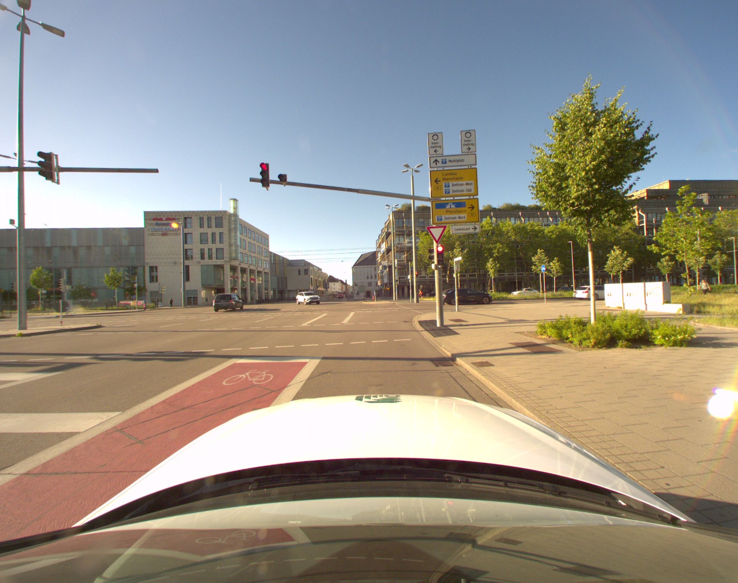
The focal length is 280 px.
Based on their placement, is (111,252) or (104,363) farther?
(111,252)

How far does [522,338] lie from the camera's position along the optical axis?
7640mm

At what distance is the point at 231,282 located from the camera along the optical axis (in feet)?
229

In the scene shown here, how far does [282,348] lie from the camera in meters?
7.68

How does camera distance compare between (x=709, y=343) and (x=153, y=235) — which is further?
(x=153, y=235)

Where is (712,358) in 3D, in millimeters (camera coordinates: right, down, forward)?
(5864, 1171, 4782)

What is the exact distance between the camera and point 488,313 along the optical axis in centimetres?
1559

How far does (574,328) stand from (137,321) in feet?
73.2

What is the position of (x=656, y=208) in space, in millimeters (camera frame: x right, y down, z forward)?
(71100, -20126, 69515)

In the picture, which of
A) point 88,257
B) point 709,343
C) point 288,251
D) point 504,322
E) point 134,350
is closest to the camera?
point 709,343

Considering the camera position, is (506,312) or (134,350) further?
(506,312)

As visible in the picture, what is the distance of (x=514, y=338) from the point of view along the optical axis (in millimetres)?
7786

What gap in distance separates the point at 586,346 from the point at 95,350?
12.6 m

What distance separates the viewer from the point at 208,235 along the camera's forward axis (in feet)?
201

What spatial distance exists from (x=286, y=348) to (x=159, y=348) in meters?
3.80

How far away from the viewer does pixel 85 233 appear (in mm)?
59448

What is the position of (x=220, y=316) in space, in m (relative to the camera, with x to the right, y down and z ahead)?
(-10.83, 1.86, 19.44)

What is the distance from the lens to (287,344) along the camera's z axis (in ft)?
26.4

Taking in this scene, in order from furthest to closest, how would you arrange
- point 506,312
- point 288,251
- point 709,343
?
point 288,251 → point 506,312 → point 709,343

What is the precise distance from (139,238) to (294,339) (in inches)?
2835

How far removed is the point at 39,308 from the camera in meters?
39.6

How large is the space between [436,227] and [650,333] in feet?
23.4

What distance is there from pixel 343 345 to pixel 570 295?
1299 inches
